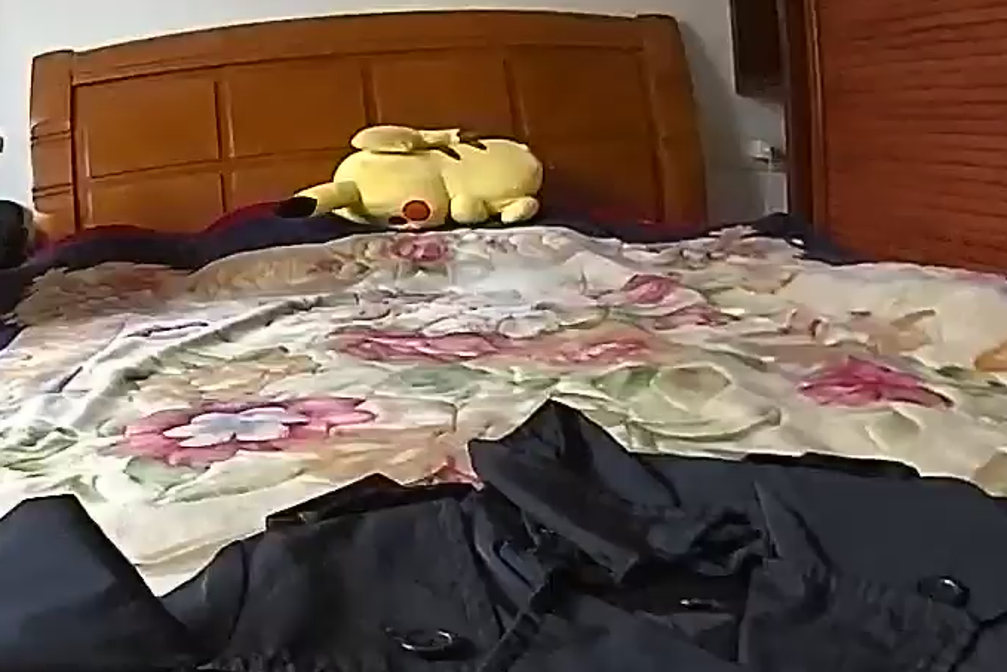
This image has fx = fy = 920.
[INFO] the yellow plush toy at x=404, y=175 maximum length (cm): 38
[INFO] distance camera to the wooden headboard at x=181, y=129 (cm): 175
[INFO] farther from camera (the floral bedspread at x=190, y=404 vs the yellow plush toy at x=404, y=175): yellow plush toy
